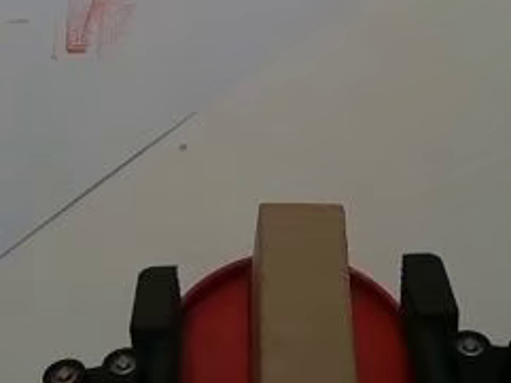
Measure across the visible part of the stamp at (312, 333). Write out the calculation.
True size ≈ 1.7 cm
Opposite edges: (253, 333), (353, 333)
Apparent size = 353 - 253 = 100 px
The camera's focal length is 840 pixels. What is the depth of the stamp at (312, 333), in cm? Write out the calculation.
Distance from the camera = focal length · true size / apparent size = 840 · 1.7 / 100 = 14.3 cm
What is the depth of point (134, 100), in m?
0.24
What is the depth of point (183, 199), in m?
0.23
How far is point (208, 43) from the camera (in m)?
0.26
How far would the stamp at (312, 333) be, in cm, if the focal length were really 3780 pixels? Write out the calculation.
Distance from the camera = focal length · true size / apparent size = 3780 · 1.7 / 100 = 64.3 cm
